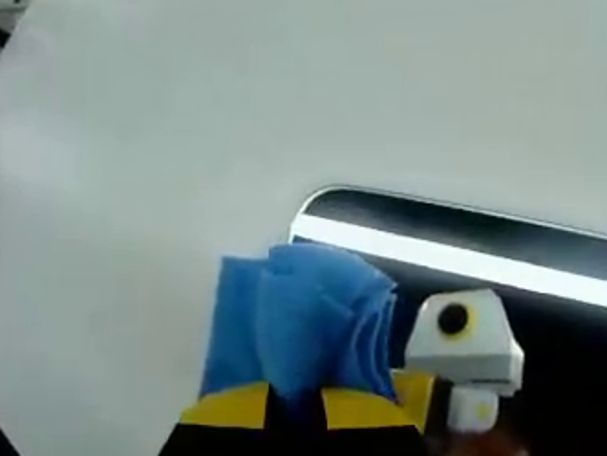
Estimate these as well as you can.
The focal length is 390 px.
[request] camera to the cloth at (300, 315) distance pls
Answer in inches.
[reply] 4.2 inches
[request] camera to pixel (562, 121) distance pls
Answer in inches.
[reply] 4.8 inches
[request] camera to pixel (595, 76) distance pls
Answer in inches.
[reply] 4.7 inches
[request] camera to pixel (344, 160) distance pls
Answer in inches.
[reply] 6.1 inches
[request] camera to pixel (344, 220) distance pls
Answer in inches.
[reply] 5.6 inches
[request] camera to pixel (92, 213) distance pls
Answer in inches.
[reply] 8.2 inches
